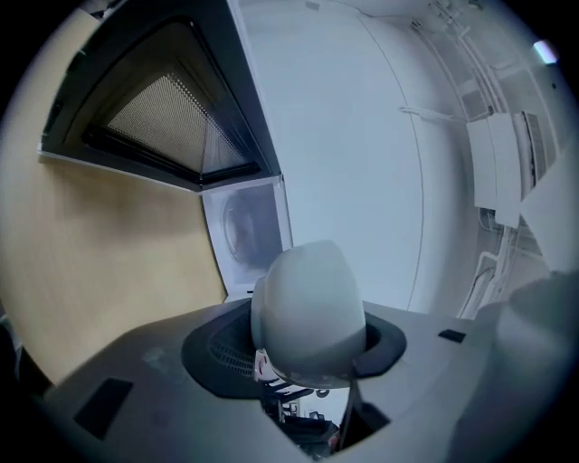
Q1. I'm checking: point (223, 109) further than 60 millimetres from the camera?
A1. yes

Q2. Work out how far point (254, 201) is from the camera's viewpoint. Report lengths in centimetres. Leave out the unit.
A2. 35.6

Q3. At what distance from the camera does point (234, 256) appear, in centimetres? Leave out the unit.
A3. 39.9

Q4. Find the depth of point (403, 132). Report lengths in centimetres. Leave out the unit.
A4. 73.4

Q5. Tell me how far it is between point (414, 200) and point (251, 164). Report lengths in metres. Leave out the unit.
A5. 1.226

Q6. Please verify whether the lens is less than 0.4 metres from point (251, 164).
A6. yes

